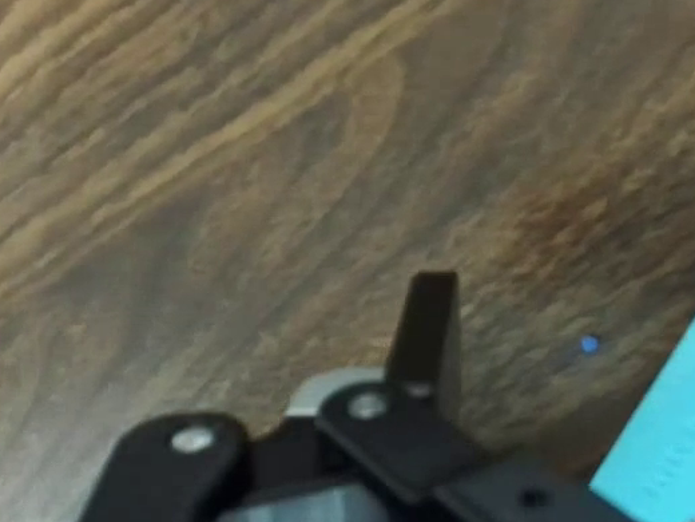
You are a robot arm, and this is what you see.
Tell me if the spot at pixel (138, 119) is beyond 20 inches from the camera.
nope
Is the spot at pixel (467, 497) nearer than 8.9 inches to the camera or not?
yep
Estimate how far the spot at pixel (558, 40) lies from the spot at pixel (138, 119) in the physical scene. Report lengths in inches.
3.6 inches
